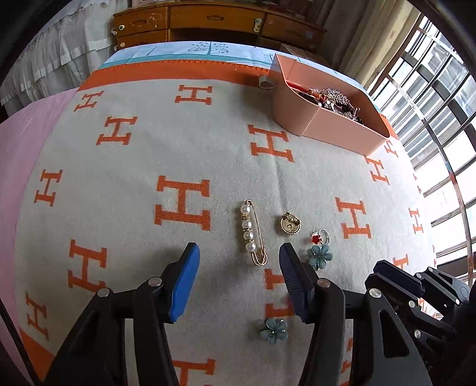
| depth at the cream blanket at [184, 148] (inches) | 6.6 |
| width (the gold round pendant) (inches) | 0.8 |
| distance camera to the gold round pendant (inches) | 6.0 |
